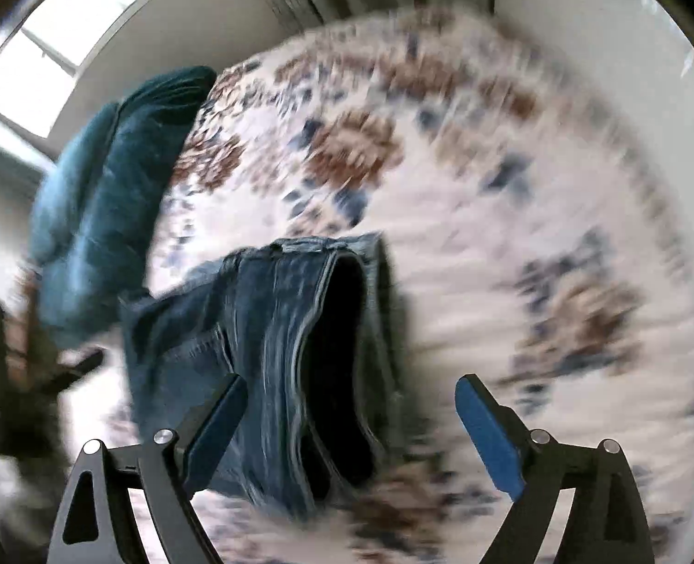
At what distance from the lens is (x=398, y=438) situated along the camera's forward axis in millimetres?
227

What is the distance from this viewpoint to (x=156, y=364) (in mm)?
222

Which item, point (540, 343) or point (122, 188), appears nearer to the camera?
point (540, 343)

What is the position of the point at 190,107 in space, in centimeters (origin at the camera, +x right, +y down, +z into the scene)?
(-43.3, -49.2, 59.6)

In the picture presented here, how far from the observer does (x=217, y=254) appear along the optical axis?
37.0 cm

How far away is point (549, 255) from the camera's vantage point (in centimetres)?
23.2

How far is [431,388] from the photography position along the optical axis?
0.233 metres

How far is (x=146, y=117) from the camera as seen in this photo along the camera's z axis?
19.70 inches

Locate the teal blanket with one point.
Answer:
(111, 183)

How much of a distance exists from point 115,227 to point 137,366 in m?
0.378

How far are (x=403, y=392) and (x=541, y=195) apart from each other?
0.255 meters

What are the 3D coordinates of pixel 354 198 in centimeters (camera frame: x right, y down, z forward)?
(0.9, -9.7, 32.0)

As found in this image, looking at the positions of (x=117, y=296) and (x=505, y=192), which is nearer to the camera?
(x=505, y=192)

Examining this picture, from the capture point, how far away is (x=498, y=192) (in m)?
0.268

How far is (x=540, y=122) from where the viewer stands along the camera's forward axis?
10.88 inches

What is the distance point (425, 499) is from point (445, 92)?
0.505 meters

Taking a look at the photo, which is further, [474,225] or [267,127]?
[267,127]

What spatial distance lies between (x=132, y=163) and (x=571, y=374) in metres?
0.834

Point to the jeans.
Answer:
(278,354)
